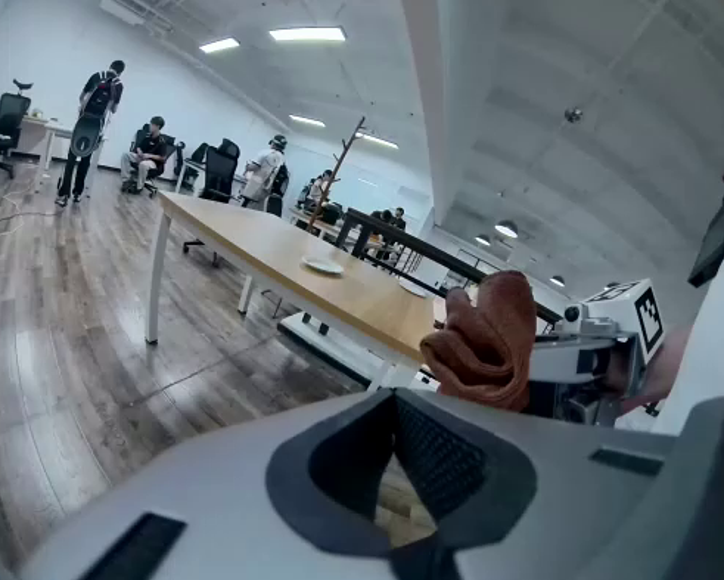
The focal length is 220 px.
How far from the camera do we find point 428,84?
127.2 centimetres

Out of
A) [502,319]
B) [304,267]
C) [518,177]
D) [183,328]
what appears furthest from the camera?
[518,177]

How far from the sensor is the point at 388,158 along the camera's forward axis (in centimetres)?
499.8

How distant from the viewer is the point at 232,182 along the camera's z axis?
7.239 feet

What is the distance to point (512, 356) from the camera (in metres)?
0.107

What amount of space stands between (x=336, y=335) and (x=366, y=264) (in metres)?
0.840

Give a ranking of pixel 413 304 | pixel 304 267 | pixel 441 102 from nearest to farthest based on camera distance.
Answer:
pixel 304 267
pixel 413 304
pixel 441 102

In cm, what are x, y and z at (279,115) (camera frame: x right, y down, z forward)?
(-246.9, -487.2, 519.2)

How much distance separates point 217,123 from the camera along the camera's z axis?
3.911m

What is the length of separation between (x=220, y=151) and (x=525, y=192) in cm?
536.9

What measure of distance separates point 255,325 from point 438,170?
316.2 centimetres

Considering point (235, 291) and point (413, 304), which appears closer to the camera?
point (413, 304)

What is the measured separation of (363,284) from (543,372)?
702 mm

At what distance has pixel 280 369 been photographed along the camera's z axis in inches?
50.14

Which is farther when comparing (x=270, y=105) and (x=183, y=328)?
(x=270, y=105)

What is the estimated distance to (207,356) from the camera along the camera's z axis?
1.084 metres

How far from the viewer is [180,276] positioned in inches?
62.73

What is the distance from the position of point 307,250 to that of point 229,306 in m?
1.066

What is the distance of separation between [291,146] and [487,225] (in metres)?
5.992

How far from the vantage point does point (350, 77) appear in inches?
130.22

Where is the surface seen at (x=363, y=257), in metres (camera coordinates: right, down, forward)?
(0.008, -0.217, 1.480)

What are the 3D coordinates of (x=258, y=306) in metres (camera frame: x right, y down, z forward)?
(-0.854, 0.138, 1.787)

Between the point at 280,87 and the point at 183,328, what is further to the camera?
the point at 280,87
